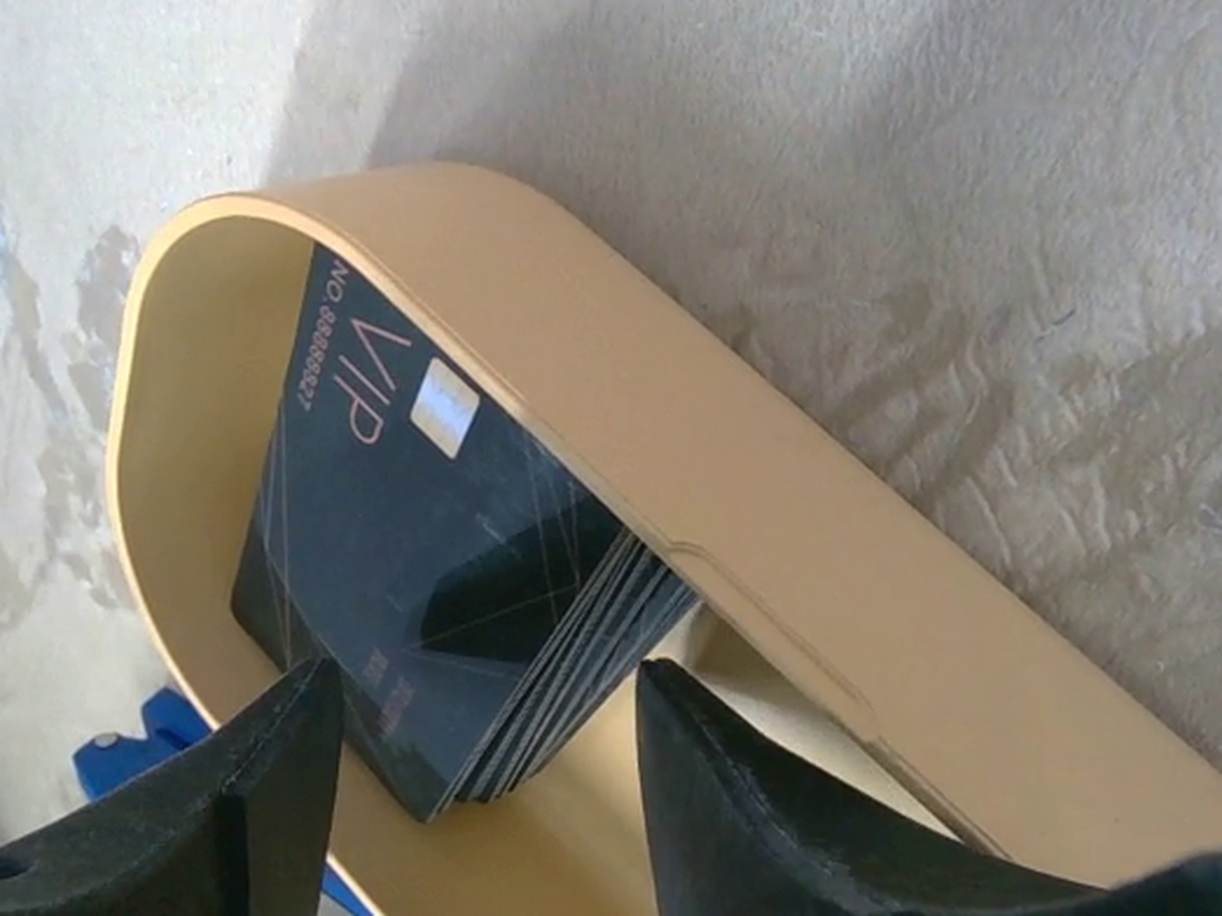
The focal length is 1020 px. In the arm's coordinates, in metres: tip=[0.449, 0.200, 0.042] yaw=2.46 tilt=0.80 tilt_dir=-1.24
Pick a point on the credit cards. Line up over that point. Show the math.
Credit cards: pixel (447, 573)
Where the gripper would land: (487, 681)
Error right in the picture ≈ -0.003 m
Error up in the picture ≈ 0.018 m
Picture right, in the arm's axes = (cos(yaw), sin(yaw)) = (cos(2.46), sin(2.46)) = (-0.777, 0.630)
Picture up, in the arm's axes = (-sin(yaw), cos(yaw)) = (-0.630, -0.777)
Move = error right · picture right + error up · picture up = -0.003 · (-0.777, 0.630) + 0.018 · (-0.630, -0.777) = (-0.009, -0.016) m
Goal = tip + move = (0.449, 0.200) + (-0.009, -0.016) = (0.440, 0.184) m
Length of the move = √((-0.009)² + (-0.016)²) = 0.018 m
Lined up already (within 0.02 m)? 0.018 < 0.02, so yes
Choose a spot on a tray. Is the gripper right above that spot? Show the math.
Tray: pixel (797, 587)
Where the gripper would land: (487, 681)
Error right in the picture ≈ 0.048 m
Error up in the picture ≈ 0.036 m
Picture right, in the arm's axes = (cos(yaw), sin(yaw)) = (cos(2.46), sin(2.46)) = (-0.777, 0.630)
Picture up, in the arm's axes = (-sin(yaw), cos(yaw)) = (-0.630, -0.777)
Move = error right · picture right + error up · picture up = 0.048 · (-0.777, 0.630) + 0.036 · (-0.630, -0.777) = (-0.060, 0.002) m
Goal = tip + move = (0.449, 0.200) + (-0.060, 0.002) = (0.389, 0.202) m
Length of the move = √((-0.060)² + 0.002²) = 0.060 m
Lined up (within 0.02 m)? 0.060 ≥ 0.02, so no
